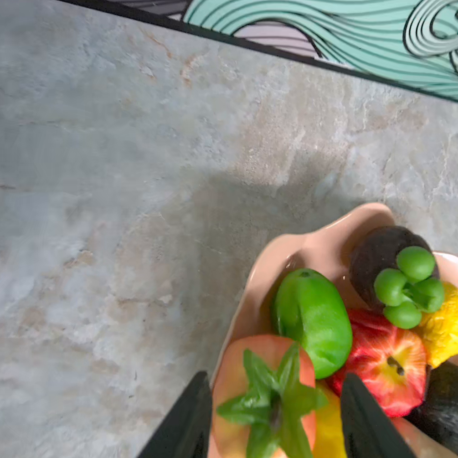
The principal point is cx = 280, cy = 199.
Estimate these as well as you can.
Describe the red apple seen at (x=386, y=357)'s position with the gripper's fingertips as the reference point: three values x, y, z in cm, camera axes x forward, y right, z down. [10.4, 7.3, 3.8]
